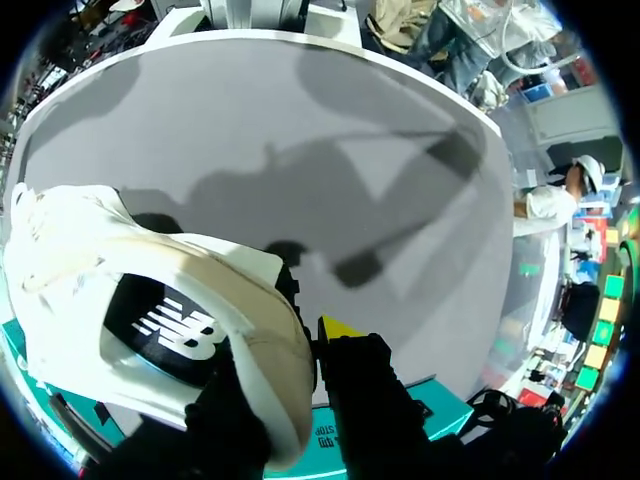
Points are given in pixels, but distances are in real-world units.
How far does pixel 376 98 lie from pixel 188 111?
287 mm

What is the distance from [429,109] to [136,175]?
1.649ft

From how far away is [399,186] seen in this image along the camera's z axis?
0.951 ft

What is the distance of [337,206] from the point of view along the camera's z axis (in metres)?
0.269

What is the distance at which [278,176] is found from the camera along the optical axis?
9.84 inches

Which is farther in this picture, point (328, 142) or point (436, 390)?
point (436, 390)

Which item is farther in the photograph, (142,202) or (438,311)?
(438,311)

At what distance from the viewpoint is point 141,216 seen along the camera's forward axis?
208mm

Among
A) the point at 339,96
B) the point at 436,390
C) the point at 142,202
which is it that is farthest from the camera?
the point at 436,390

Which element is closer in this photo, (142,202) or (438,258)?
(142,202)

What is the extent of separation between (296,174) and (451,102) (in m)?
0.408

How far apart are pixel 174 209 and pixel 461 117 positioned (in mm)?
571

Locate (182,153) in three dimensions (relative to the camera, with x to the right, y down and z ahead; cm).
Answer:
(-16.9, -11.1, 21.9)

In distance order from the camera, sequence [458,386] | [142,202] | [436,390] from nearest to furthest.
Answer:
[142,202], [436,390], [458,386]

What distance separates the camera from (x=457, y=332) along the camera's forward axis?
1.129ft

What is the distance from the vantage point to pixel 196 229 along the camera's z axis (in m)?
0.229

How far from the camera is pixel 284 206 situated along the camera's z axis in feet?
0.831

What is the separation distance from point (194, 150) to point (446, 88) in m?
0.529

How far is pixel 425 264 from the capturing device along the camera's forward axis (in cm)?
30.7

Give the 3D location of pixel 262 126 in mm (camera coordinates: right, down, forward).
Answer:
(-66, -147, 242)

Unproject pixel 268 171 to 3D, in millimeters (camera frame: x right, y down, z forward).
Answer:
(-55, -83, 247)

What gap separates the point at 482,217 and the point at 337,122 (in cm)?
35.9

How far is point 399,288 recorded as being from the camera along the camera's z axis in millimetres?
297
